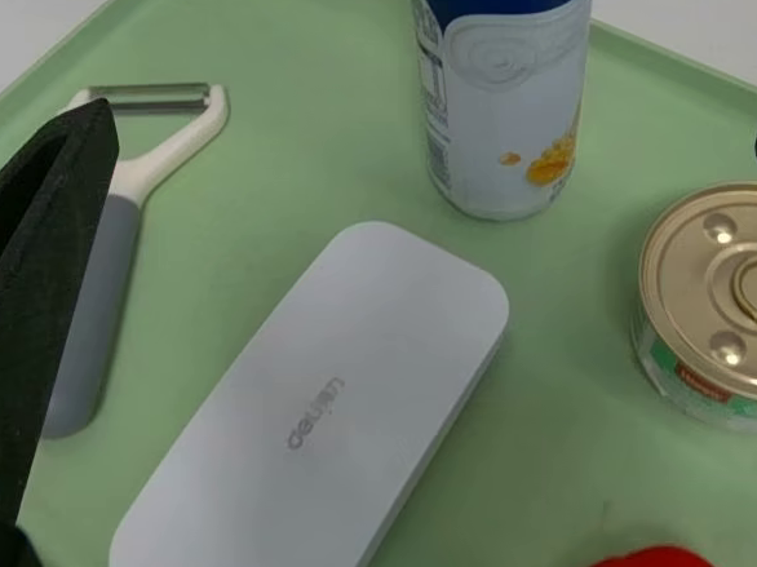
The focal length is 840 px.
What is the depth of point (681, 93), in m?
0.313
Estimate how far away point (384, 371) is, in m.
0.236
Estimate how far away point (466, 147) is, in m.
0.258
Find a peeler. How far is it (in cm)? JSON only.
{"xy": [197, 100], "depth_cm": 33.6}
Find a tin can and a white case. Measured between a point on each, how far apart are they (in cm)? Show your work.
Tin can: at (725, 332), depth: about 22.5 cm
White case: at (255, 526), depth: about 21.7 cm
Gap across the image: about 13.5 cm
Depth gap = 22.5 - 21.7 = 0.8 cm
Total distance = sqrt(gap across the image^2 + depth gap^2) = sqrt(13.5^2 + 0.8^2) = 13.5 cm
